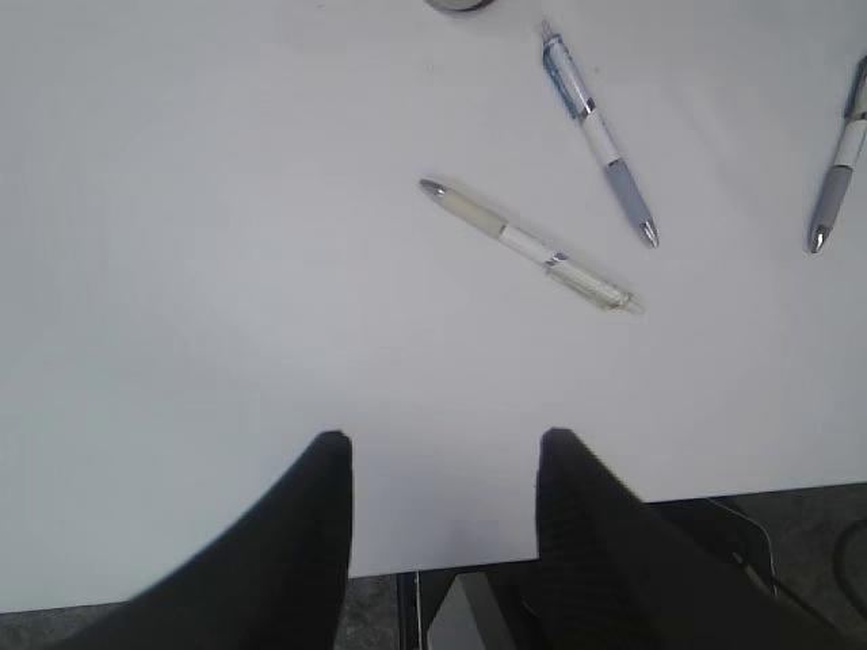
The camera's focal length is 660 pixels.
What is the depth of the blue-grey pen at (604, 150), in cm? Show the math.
True size ≈ 14.7 cm
Opposite edges: (540, 28), (656, 247)
Size in pixels = √((656 − 540)² + (247 − 28)²) = 248 px
Distance from the camera = focal length × true size ÷ size in pixels = 660 × 14.7 ÷ 248 = 39.1 cm
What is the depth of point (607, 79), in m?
0.40
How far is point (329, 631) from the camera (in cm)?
10.2
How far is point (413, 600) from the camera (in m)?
1.18
